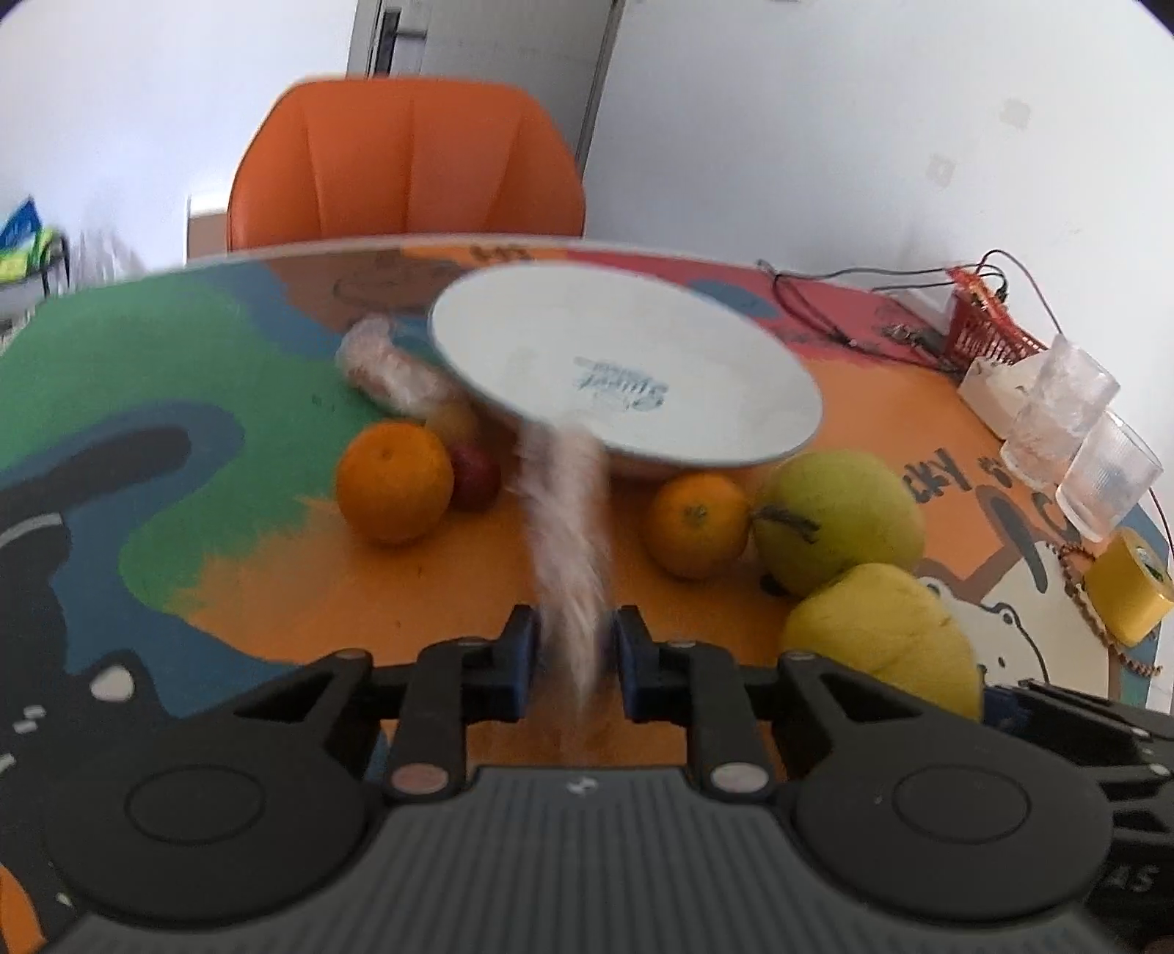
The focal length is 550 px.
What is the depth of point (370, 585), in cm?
17.4
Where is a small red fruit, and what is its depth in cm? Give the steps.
Position in the image: (475, 475)
Edge pixels: (475, 445), (477, 511)
Apparent size = sqrt((477 - 475)**2 + (511 - 445)**2) = 66 px
Real size ~ 2.5 cm
Distance = focal length * real size / apparent size = 550 * 2.5 / 66 = 20.8 cm
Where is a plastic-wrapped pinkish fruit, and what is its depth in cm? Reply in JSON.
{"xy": [569, 514], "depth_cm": 14.1}
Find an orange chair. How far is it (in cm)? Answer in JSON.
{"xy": [408, 162], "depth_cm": 62.2}
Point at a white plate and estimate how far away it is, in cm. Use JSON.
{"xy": [624, 375], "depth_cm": 30.3}
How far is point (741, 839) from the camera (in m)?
0.049
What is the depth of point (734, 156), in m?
1.135
